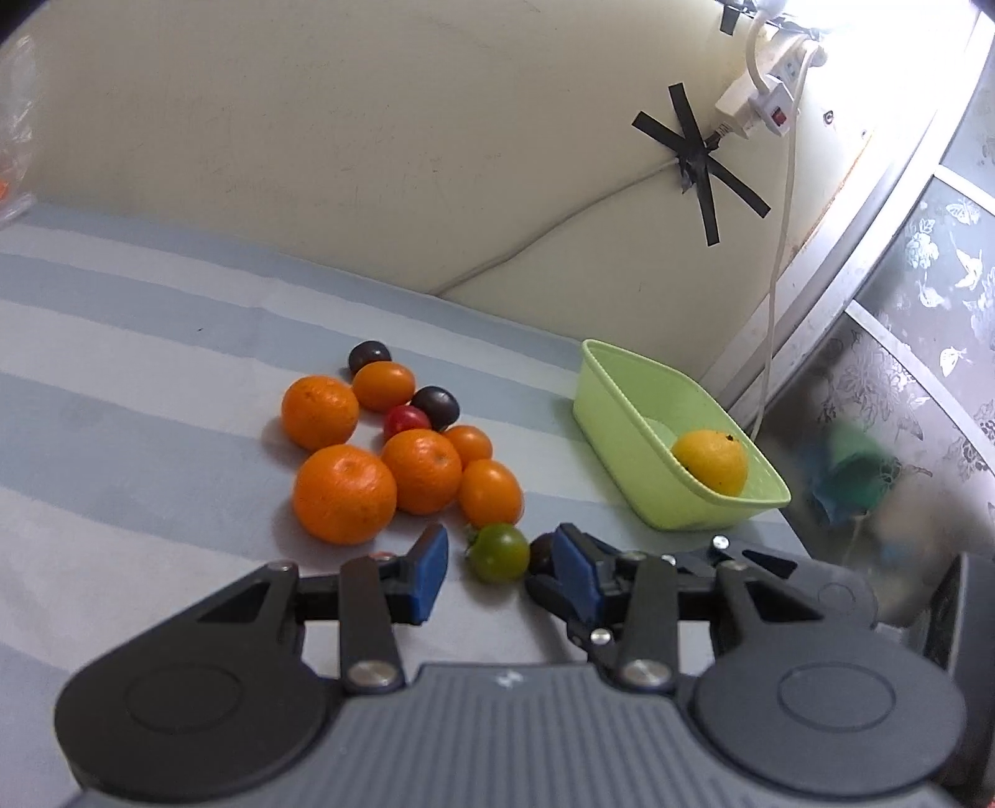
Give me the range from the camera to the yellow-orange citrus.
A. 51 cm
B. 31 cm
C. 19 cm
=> B.
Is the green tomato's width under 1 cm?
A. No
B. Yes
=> A.
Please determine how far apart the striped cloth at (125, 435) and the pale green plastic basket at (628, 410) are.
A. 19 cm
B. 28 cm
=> B.
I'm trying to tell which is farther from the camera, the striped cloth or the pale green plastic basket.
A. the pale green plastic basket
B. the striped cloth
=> A.
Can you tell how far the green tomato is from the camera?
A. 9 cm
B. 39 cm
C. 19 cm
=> C.
